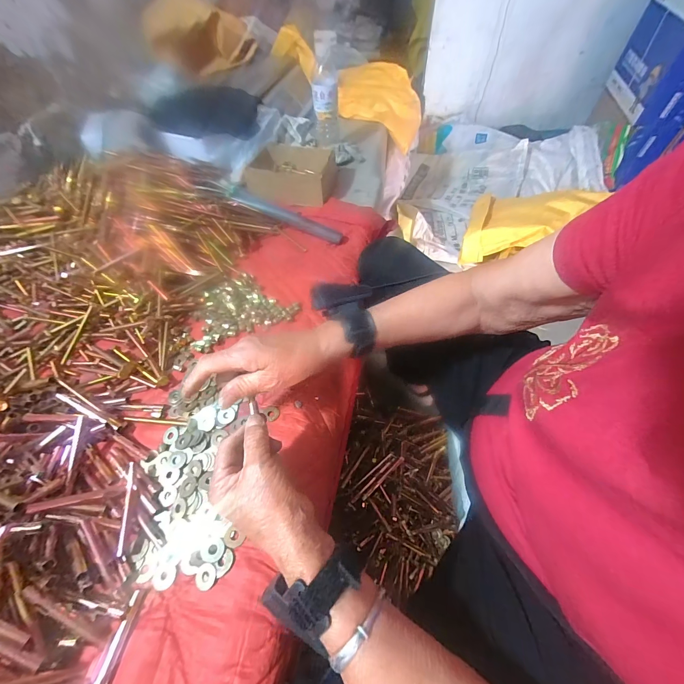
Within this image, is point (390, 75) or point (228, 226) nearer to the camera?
point (228, 226)

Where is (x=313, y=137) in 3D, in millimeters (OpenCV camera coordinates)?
(-76, -549, 818)

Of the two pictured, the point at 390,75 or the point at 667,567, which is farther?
the point at 390,75

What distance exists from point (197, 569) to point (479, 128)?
6.394 feet

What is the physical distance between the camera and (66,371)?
449mm

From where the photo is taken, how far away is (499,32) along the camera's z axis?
1.315 m

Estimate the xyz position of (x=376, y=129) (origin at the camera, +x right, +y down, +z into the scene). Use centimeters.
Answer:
(10.9, -66.8, 95.7)

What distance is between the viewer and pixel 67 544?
30.6 cm

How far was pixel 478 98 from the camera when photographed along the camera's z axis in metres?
1.519

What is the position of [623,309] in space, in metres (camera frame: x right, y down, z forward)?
(0.201, -0.023, 0.217)

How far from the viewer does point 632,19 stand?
1280 mm

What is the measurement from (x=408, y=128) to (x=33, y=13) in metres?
1.059

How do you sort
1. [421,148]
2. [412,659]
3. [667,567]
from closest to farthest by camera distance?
[667,567] < [412,659] < [421,148]

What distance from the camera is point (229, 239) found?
58.5 cm

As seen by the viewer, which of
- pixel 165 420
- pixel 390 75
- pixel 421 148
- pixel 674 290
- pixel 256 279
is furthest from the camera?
pixel 421 148

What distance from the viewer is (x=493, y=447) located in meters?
0.349

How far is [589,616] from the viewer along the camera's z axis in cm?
20.2

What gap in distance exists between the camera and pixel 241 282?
0.547 metres

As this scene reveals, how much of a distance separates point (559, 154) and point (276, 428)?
5.376 ft

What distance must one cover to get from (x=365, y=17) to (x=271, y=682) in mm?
2965

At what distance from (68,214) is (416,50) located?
2.253 m

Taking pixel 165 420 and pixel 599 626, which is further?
pixel 165 420

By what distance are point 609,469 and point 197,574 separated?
0.363 m
